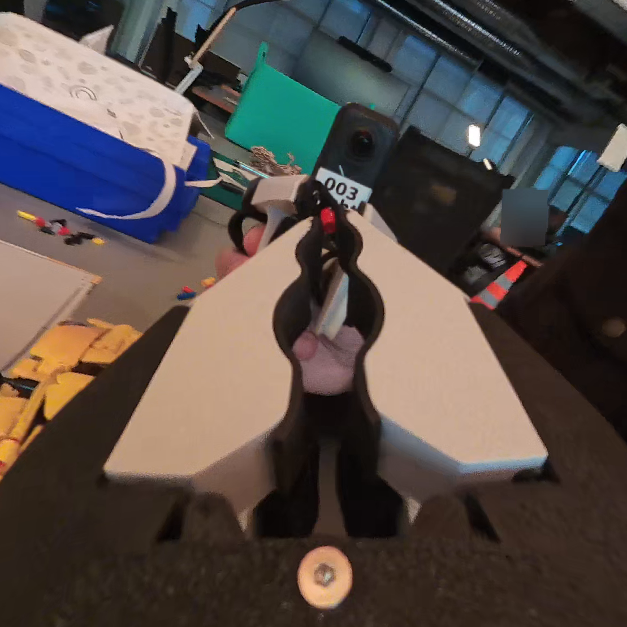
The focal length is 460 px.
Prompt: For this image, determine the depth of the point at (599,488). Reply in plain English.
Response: Along the camera's viewing axis, the point at (599,488) is 6.4cm out.

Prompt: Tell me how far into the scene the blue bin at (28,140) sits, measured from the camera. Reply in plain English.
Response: The camera depth at the blue bin at (28,140) is 46.8cm.

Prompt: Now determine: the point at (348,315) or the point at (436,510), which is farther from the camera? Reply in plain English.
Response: Out of the point at (348,315) and the point at (436,510), the one further from the camera is the point at (348,315).

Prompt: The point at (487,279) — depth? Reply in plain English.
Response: The distance from the camera to the point at (487,279) is 379.0cm.

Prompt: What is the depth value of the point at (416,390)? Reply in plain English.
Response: In camera coordinates, the point at (416,390) has a depth of 7.7cm.

